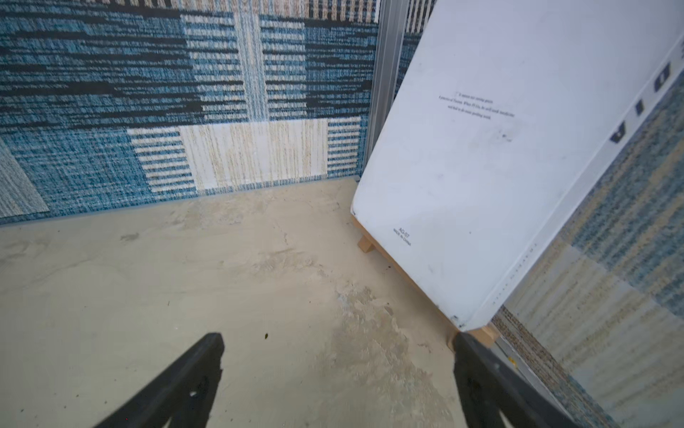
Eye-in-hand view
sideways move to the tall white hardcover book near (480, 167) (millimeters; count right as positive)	+109
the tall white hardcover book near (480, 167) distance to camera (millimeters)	186
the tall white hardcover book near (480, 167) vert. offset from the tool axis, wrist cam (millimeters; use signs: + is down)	-34
